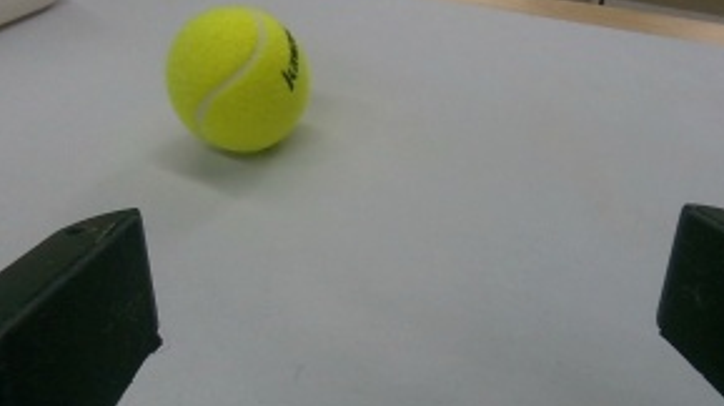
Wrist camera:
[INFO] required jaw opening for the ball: 6.3 cm
